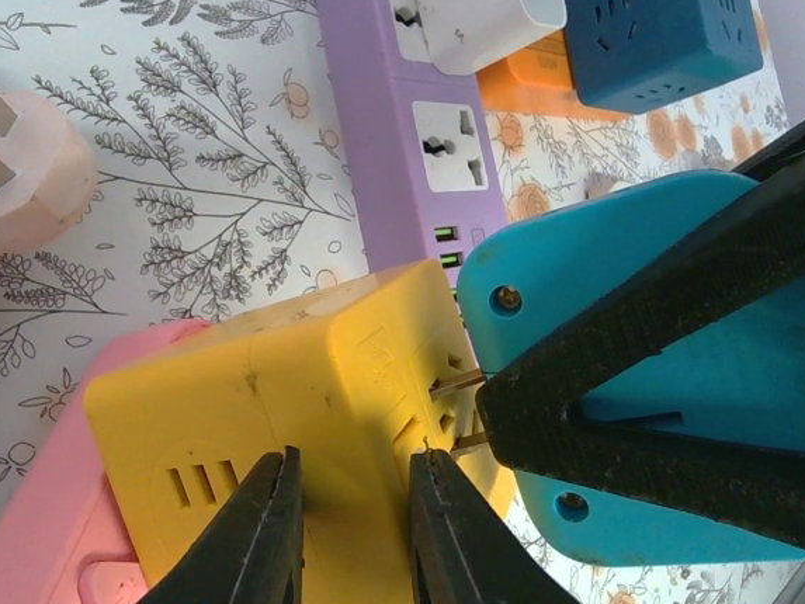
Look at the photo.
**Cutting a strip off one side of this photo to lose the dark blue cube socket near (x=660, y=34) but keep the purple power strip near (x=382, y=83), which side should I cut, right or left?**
Right

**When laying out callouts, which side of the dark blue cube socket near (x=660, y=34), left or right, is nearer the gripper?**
Left

